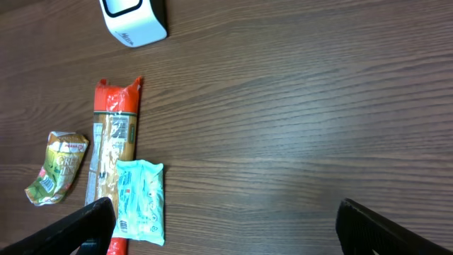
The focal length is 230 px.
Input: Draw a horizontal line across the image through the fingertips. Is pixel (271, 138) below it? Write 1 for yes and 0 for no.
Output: 0
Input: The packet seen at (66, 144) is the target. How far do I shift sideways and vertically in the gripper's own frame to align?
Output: left 28.0 centimetres, down 12.4 centimetres
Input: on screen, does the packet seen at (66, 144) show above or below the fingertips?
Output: above
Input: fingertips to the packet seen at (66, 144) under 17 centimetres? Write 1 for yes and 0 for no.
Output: 0
